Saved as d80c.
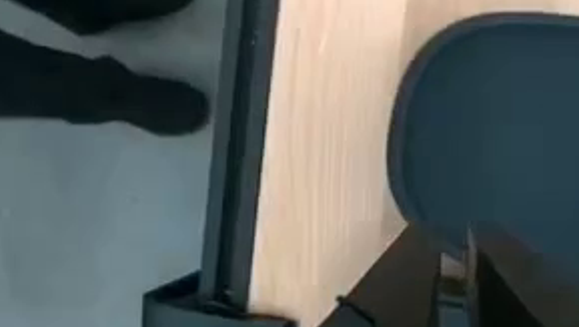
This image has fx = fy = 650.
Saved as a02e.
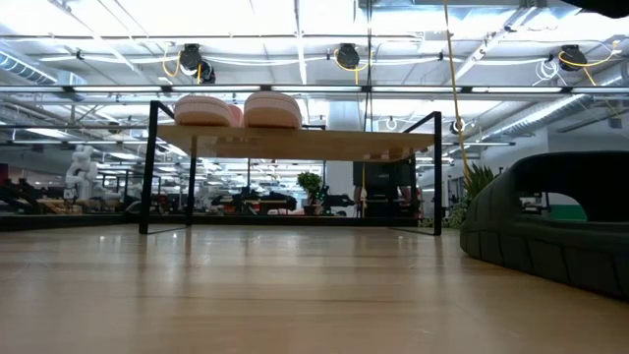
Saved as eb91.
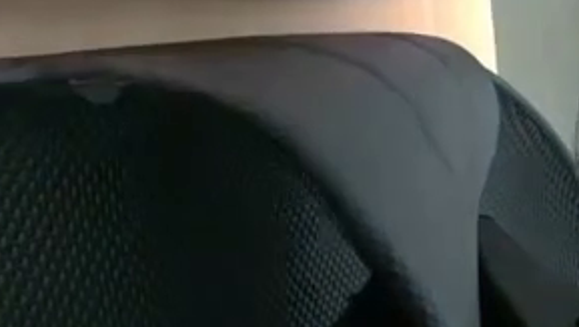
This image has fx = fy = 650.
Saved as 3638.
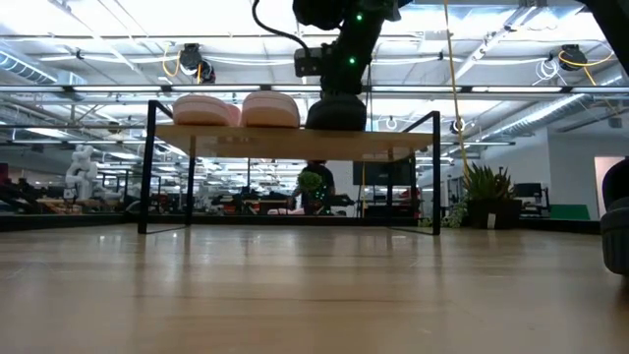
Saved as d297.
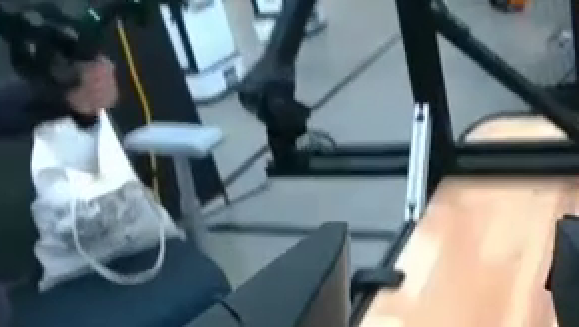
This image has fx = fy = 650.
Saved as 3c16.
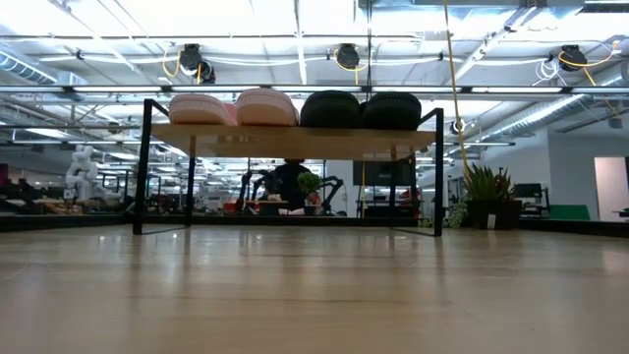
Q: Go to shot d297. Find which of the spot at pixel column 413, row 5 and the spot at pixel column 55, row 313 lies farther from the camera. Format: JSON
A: {"estimate": "spot at pixel column 55, row 313"}
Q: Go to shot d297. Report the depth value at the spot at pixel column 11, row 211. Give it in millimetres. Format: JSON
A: {"estimate_mm": 1569}
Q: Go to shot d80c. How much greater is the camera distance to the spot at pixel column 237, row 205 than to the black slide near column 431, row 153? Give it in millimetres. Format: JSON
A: {"estimate_mm": 64}
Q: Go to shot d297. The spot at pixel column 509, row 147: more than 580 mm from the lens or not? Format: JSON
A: {"estimate": true}
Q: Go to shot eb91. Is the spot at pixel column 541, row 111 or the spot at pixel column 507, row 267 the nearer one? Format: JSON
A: {"estimate": "spot at pixel column 507, row 267"}
